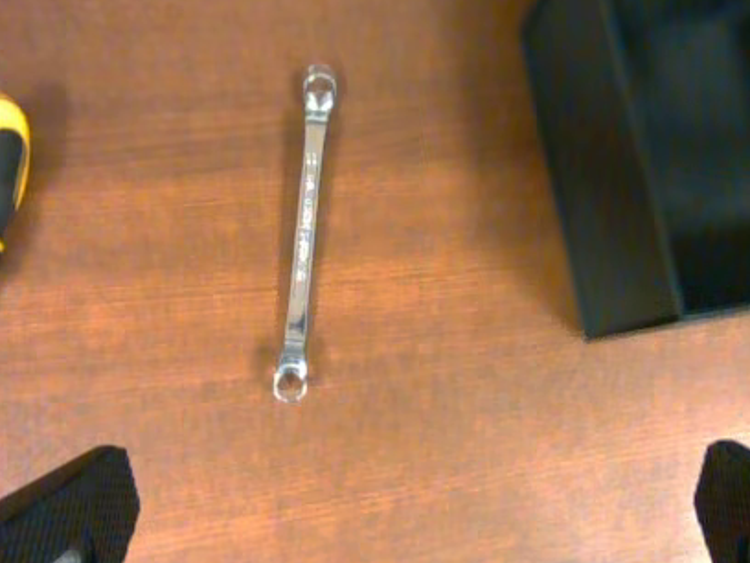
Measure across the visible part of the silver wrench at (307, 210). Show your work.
Real size ≈ 17.1 cm
Edges: (288, 402), (322, 65)
Apparent size = sqrt((322 - 288)^2 + (402 - 65)^2) = 339 px
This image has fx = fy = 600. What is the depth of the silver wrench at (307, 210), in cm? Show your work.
Distance = focal length * real size / apparent size = 600 * 17.1 / 339 = 30.3 cm
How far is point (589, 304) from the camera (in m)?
0.307
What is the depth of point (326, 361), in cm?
28.7
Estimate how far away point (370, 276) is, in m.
0.300
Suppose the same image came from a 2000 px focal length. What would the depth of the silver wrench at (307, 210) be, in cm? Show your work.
Distance = focal length * real size / apparent size = 2000 * 17.1 / 339 = 100.9 cm
